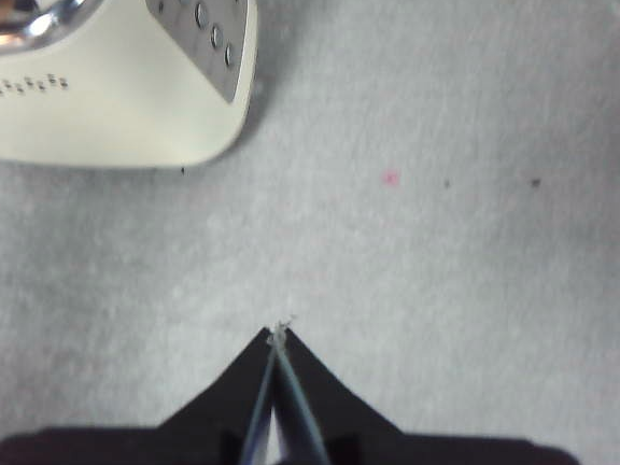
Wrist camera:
[INFO] approach-axis distance from the fingertips to the toaster at 54,75 (cm): 12.8
[INFO] finger alignment to the button at 216,34 (cm): 3.9 left, 8.3 up
[INFO] sideways and up-down gripper shift to the toaster at 54,75 (cm): 10.8 left, 6.3 up
[INFO] forward fingertip travel left to the button at 216,34 (cm): 19.9
